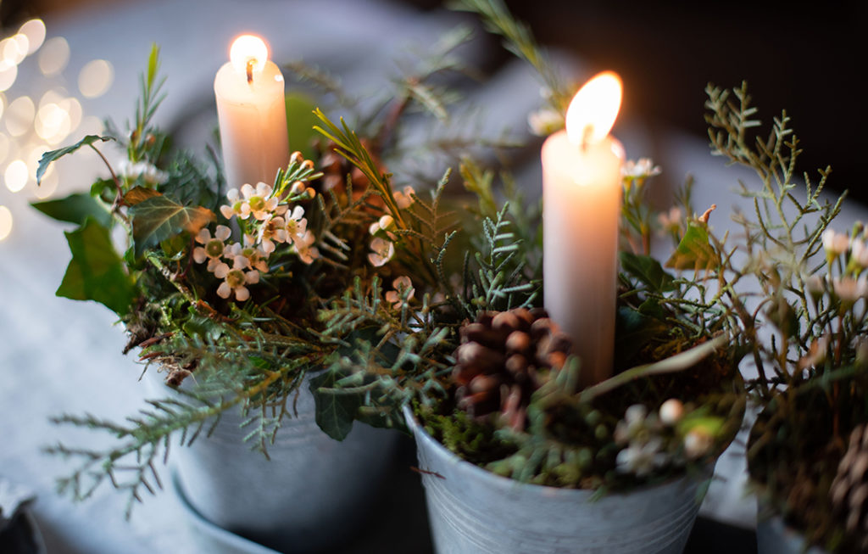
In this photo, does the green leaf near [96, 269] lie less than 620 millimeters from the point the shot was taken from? Yes.
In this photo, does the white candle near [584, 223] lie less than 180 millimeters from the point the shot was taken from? No.
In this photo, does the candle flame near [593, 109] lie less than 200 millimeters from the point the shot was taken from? No.
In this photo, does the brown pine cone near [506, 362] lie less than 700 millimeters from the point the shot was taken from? Yes.
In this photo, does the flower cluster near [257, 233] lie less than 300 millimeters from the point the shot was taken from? No.
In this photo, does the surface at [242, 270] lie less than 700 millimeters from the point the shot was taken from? Yes.
